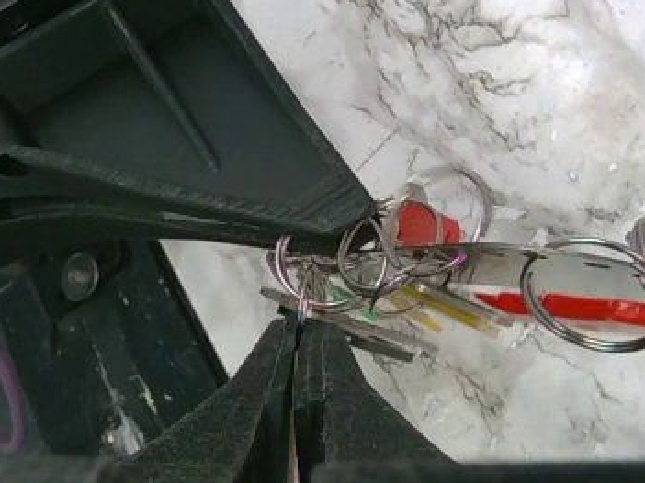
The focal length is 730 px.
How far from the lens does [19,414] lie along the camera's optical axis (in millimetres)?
453

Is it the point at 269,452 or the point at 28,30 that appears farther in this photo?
the point at 28,30

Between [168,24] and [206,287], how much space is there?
0.813 feet

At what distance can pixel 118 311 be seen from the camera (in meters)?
0.44

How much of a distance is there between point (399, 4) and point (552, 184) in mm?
131

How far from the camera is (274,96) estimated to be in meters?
0.16

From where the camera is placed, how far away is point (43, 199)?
0.18 metres

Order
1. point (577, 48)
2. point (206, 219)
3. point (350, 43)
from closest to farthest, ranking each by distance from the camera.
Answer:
point (206, 219) → point (577, 48) → point (350, 43)

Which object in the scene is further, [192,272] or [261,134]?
[192,272]

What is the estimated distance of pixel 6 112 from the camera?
16.8 centimetres

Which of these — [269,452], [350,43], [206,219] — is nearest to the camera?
[269,452]

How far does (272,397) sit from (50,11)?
0.12 metres

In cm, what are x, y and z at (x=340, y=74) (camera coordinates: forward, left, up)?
(39.4, -1.0, 9.1)

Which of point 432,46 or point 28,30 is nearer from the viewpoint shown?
point 28,30

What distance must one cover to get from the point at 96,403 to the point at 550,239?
0.903ft

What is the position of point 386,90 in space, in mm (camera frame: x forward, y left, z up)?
(379, -34, 79)

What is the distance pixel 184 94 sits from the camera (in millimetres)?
170

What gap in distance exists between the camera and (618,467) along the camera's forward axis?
0.111 feet

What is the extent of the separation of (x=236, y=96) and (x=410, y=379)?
0.21 meters

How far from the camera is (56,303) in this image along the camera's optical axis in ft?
1.50

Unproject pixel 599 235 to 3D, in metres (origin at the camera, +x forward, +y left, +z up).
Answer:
(0.316, -0.122, 0.002)

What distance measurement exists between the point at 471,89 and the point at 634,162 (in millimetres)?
87

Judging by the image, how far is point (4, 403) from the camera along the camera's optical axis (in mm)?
464
